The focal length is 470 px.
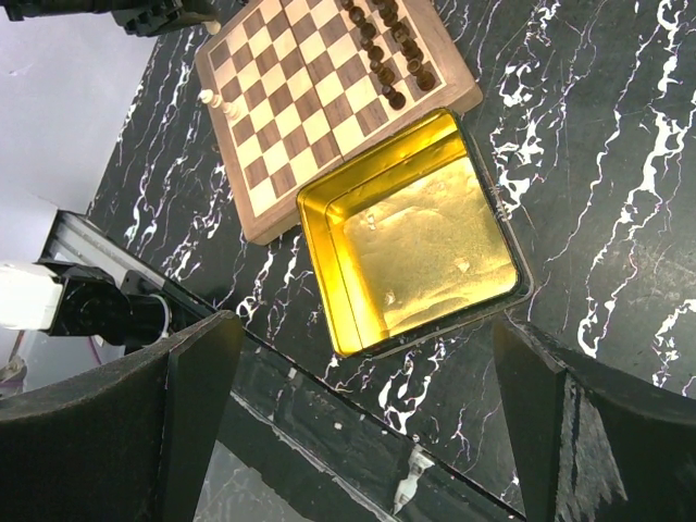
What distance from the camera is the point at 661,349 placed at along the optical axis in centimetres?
31.9

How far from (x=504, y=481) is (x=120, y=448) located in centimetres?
35.3

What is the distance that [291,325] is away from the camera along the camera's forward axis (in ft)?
1.656

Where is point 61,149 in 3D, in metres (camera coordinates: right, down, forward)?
(-0.436, -0.170, 0.756)

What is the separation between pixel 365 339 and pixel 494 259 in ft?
0.460

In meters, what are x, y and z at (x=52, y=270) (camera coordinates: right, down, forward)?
(-0.297, 0.009, 0.500)

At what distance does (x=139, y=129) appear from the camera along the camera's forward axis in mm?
720

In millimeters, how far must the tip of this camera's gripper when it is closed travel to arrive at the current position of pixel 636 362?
277

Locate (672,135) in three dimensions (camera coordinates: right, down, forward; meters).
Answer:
(0.247, -0.096, 0.337)

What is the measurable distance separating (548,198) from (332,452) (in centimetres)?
30.9

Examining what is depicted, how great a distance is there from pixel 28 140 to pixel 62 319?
0.373 metres

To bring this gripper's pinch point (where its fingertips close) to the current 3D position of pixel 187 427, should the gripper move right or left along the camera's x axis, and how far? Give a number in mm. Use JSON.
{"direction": "left", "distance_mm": 42}

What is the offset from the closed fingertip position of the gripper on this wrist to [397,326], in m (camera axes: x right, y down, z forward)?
(0.042, 0.042, 0.285)

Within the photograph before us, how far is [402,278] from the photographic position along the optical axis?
1.447 feet

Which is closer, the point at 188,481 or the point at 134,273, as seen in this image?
the point at 188,481

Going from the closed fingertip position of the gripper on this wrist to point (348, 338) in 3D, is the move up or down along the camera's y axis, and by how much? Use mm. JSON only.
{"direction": "down", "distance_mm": 52}

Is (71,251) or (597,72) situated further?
(71,251)

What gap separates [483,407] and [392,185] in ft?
0.728

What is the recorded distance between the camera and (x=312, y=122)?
1.648ft

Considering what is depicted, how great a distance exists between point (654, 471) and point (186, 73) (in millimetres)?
735

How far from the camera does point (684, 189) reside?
32.7 cm

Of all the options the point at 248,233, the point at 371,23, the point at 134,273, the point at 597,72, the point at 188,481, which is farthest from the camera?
the point at 134,273

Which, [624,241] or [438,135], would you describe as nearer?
[624,241]

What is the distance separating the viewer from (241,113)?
1.857 feet

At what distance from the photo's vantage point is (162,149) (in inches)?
26.82

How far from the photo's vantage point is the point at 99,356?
0.682 metres

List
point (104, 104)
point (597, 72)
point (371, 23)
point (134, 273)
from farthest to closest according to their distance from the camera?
point (104, 104), point (134, 273), point (371, 23), point (597, 72)
